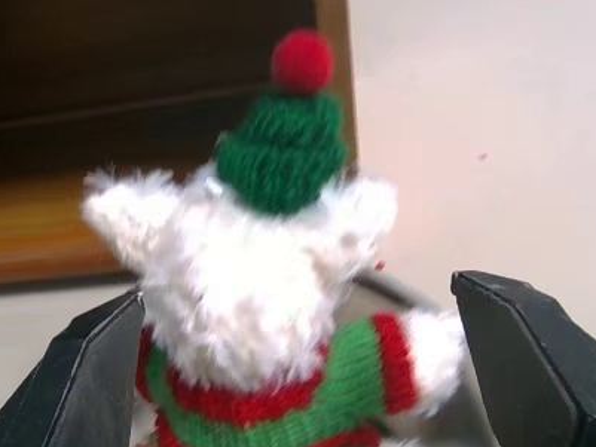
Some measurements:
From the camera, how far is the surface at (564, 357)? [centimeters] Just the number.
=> 7.9
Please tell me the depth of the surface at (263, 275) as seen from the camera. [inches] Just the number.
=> 6.2
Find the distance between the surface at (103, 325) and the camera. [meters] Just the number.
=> 0.092
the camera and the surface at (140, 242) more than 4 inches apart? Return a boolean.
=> True
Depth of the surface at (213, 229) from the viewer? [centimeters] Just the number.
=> 16.0
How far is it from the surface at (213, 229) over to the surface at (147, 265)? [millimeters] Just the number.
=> 23
